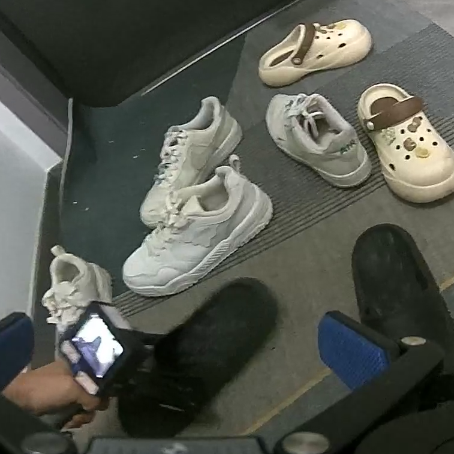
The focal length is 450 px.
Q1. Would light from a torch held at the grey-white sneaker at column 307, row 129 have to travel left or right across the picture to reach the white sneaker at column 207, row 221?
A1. Left.

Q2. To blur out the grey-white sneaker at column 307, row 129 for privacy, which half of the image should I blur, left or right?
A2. Right.

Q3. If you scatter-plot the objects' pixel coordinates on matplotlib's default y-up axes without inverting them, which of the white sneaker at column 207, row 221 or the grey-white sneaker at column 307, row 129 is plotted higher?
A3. The white sneaker.

